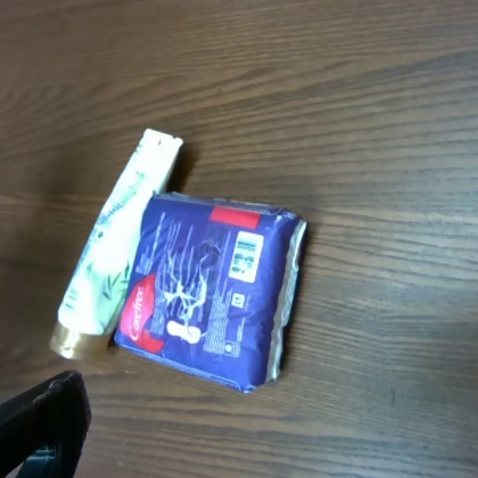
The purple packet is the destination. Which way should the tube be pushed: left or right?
right
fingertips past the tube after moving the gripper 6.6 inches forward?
no
